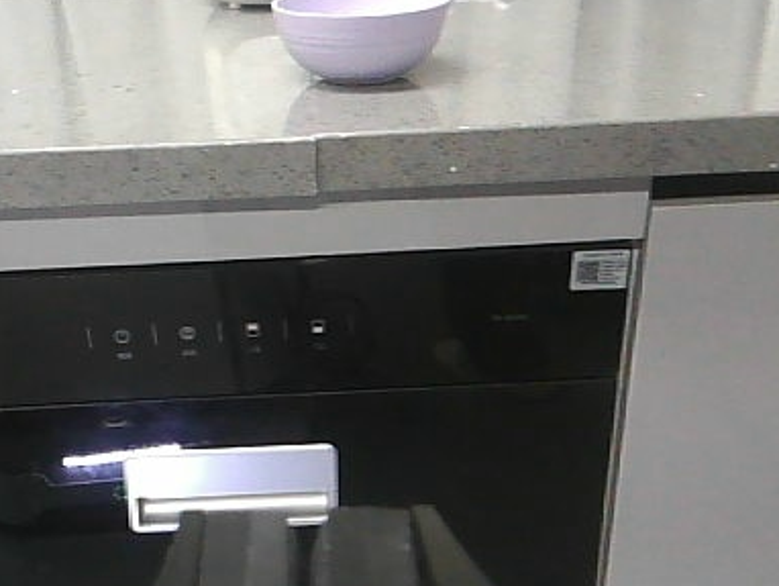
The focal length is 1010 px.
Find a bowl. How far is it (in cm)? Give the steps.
Position in the image: (357, 35)
Opposite edges: (282, 39), (440, 30)
Size in pixels = √((440 - 282)² + (39 - 30)²) = 158 px
Physical size ≈ 11.7 cm
Depth = focal length × physical size / size in pixels = 1010 × 11.7 / 158 = 74.8 cm
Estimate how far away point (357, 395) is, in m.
0.76
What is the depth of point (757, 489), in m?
0.80
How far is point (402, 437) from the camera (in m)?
0.78
